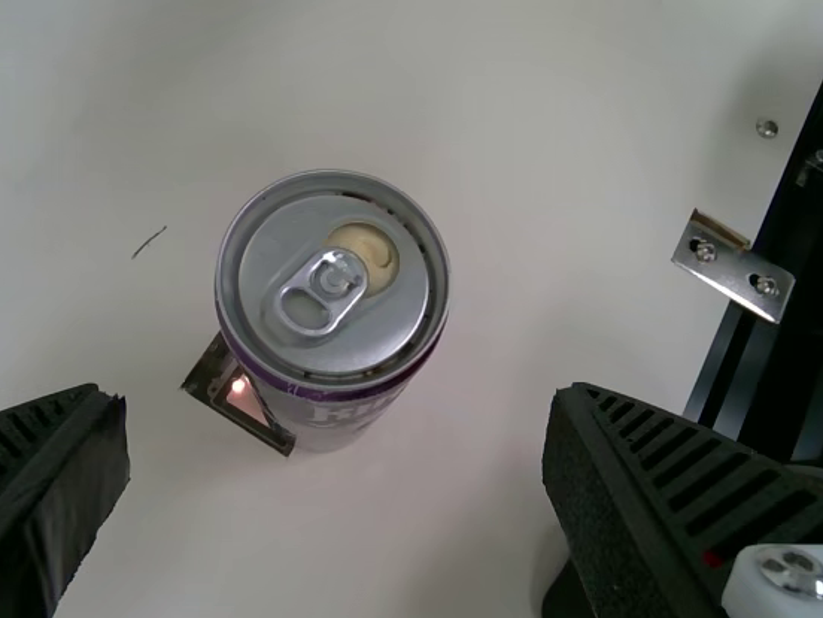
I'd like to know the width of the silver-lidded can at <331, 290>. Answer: 6cm, roughly.
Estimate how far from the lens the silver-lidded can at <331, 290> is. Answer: Maybe 13cm.
